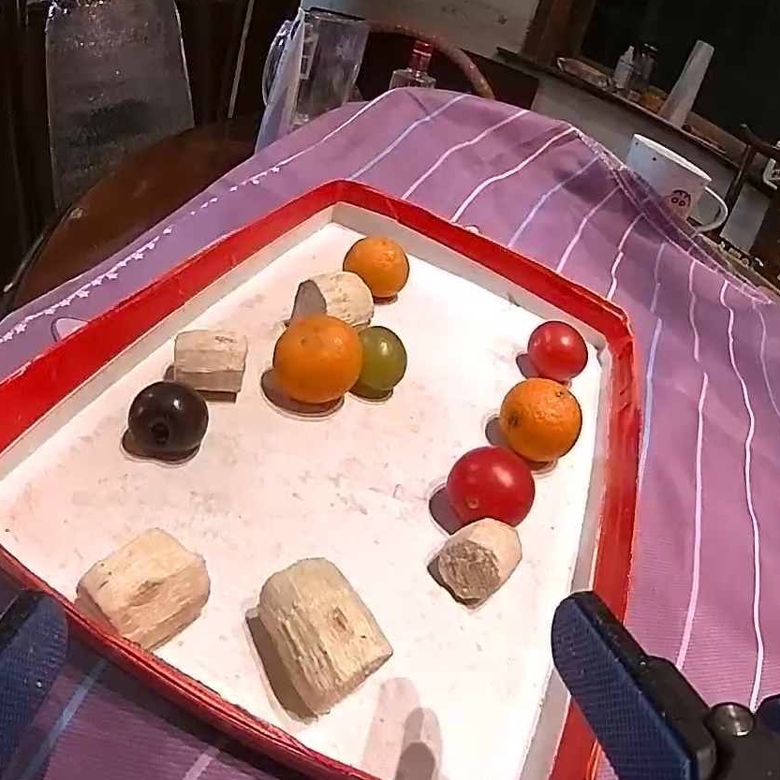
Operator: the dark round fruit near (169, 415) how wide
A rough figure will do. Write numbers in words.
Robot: Three centimetres
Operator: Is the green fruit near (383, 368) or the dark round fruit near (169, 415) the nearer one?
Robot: The dark round fruit
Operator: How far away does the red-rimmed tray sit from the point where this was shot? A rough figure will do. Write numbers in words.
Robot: Eighteen centimetres
